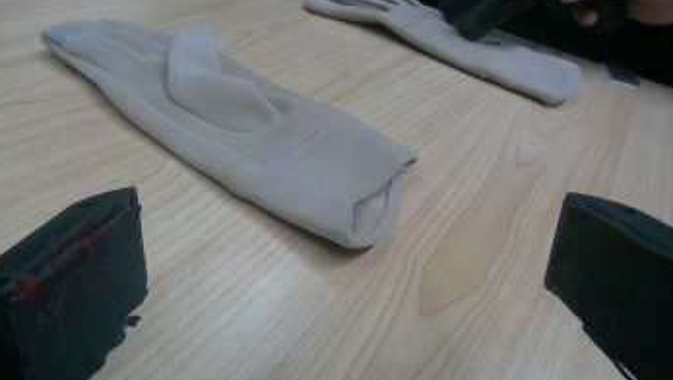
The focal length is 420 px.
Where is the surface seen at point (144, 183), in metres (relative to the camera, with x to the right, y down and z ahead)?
(-0.085, -0.003, 0.180)

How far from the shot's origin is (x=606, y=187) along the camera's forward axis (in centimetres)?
24.2

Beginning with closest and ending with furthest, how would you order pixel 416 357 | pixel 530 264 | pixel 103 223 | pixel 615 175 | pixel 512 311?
pixel 103 223
pixel 416 357
pixel 512 311
pixel 530 264
pixel 615 175

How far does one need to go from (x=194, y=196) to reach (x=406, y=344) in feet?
0.343

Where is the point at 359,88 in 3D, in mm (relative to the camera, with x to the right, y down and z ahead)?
(15, -69, 286)

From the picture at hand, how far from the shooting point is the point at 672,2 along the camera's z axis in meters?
0.348

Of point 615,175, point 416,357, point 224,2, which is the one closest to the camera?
point 416,357

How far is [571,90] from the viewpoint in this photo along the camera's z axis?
0.326 m

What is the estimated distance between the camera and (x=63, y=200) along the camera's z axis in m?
0.163

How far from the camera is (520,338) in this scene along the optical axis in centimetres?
15.3

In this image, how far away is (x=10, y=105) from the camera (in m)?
0.206

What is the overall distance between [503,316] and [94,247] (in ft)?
0.467

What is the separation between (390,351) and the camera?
13.9 centimetres

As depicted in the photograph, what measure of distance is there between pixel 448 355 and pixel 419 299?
0.89 inches

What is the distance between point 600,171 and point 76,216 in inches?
10.68

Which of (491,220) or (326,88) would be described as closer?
(491,220)

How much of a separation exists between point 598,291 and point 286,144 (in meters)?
0.165

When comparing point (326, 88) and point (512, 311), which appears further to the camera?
point (326, 88)

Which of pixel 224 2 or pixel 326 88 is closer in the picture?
pixel 326 88

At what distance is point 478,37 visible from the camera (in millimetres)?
358

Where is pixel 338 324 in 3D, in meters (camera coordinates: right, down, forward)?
(0.000, 0.046, 0.144)

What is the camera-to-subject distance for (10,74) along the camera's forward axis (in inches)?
9.01
